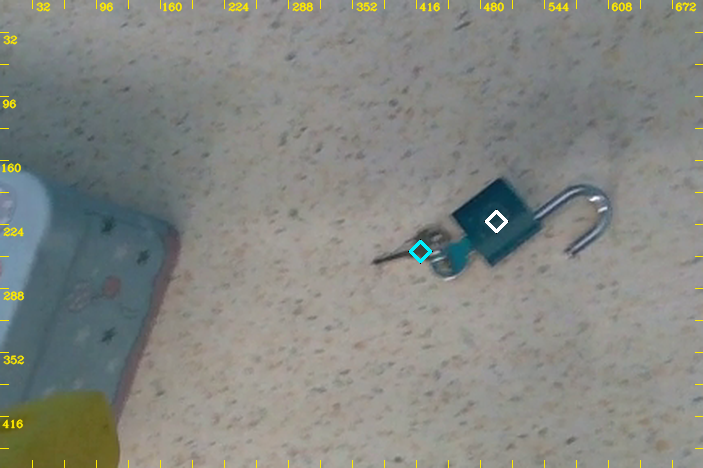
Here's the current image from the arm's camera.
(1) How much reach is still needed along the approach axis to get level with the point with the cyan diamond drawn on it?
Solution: 5.4 inches
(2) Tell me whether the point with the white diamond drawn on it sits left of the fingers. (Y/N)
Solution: N
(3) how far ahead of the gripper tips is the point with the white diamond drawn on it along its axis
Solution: 5.1 inches
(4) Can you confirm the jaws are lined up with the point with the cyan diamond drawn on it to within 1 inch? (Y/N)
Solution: N
